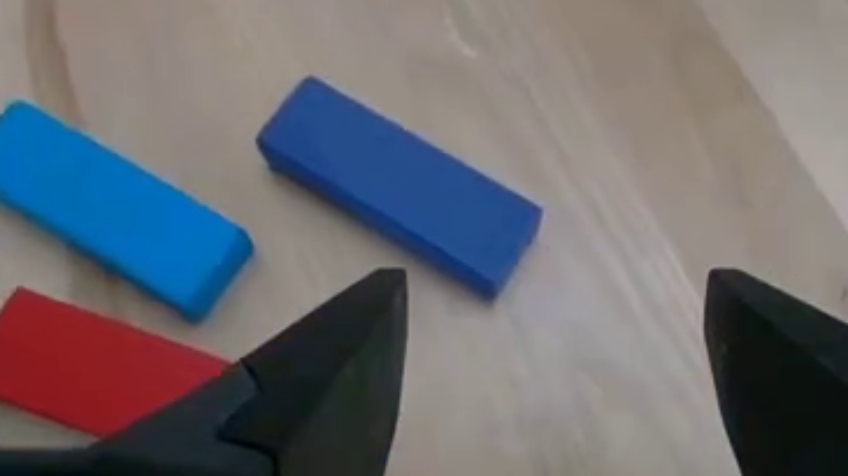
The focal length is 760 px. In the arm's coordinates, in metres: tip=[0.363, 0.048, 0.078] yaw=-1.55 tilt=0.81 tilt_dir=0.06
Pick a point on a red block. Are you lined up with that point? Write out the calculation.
Red block: at (70, 363)
Spot straight below the gripper: (540, 392)
Offset right in the picture ≈ -0.108 m
Offset up in the picture ≈ 0.003 m
Picture right, in the arm's axes = (cos(yaw), sin(yaw)) = (cos(-1.55), sin(-1.55)) = (0.021, -1.000)
Picture up, in the arm's axes = (-sin(yaw), cos(yaw)) = (1.000, 0.021)
Move = offset right · picture right + offset up · picture up = -0.108 · (0.021, -1.000) + 0.003 · (1.000, 0.021) = (0.001, 0.108) m
New position = tip + move = (0.363, 0.048) + (0.001, 0.108) = (0.364, 0.156) m
Length of the move = √(0.001² + 0.108²) = 0.108 m
Lined up (within 0.02 m)? 0.108 ≥ 0.02, so no
